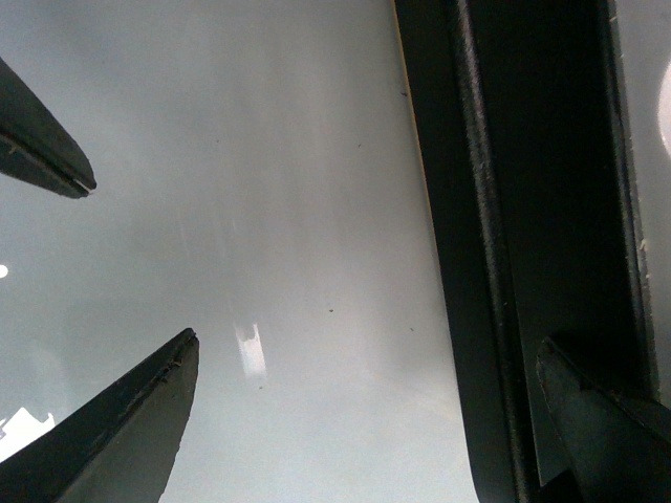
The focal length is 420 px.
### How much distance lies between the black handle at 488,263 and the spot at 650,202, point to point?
1.2 inches

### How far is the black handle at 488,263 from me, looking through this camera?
3.6 inches

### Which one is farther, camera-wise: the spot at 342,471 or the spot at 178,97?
the spot at 342,471

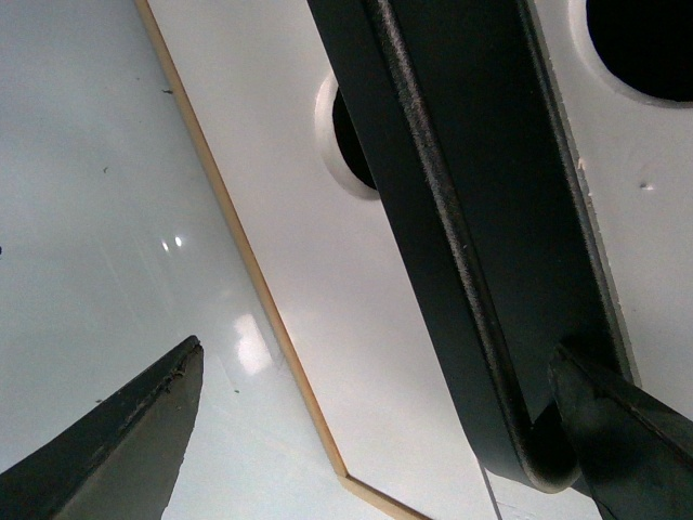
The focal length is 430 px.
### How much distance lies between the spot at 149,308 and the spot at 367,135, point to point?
5.9 inches

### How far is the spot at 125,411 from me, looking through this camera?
2.9 inches

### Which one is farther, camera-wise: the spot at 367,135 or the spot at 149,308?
the spot at 149,308

